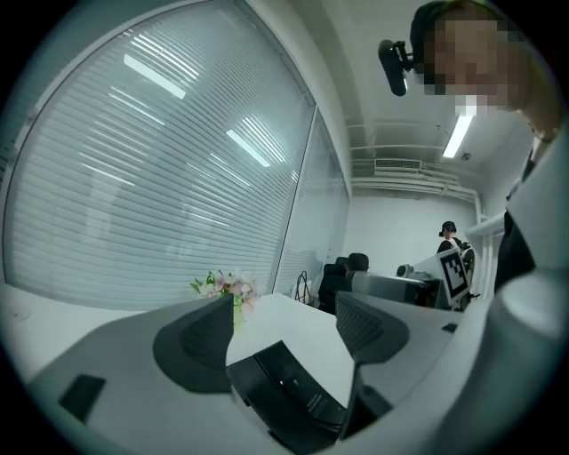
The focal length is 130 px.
[request] Give me the range from the camera to pixel (206, 152). (in cm) Format: JSON
[reply] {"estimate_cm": 37.8}
[request] How far from the camera would you say pixel (218, 170) is? (in cm) Format: JSON
[reply] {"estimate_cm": 43.0}
[request] What's the distance between pixel (379, 267) and pixel (202, 138)? (in cm) Format: JSON
[reply] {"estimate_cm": 298.4}
[request] Compared with pixel (346, 155), is pixel (202, 138) farther from the camera? Format: JSON
[reply] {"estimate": false}
[request] Looking at this photo, is pixel (214, 263) or pixel (307, 244) farther from where the picture was taken? Format: JSON
[reply] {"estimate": "pixel (307, 244)"}
[request] In this picture, how far from the camera is pixel (379, 267)? (in cm) Format: JSON
[reply] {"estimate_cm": 221.1}
[request] What's the length of the vector from pixel (346, 155) to pixel (206, 152)? (in cm) Format: JSON
[reply] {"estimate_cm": 232.5}
[request] What's the distance between pixel (307, 244) and pixel (218, 170)? (in cm) Format: JSON
[reply] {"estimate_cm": 84.5}
